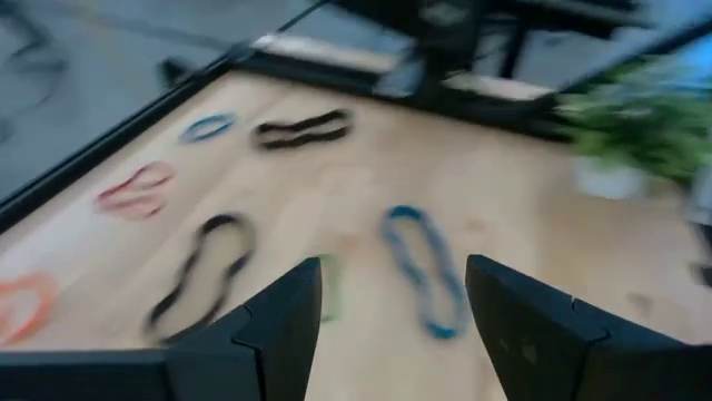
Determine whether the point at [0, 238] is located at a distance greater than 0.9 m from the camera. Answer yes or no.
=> No
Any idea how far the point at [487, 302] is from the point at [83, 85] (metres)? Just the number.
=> 2.882
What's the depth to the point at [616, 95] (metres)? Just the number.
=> 0.408
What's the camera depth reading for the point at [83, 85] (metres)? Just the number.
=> 2.239
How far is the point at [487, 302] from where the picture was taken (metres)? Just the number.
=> 0.092
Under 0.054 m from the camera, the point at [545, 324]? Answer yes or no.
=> No
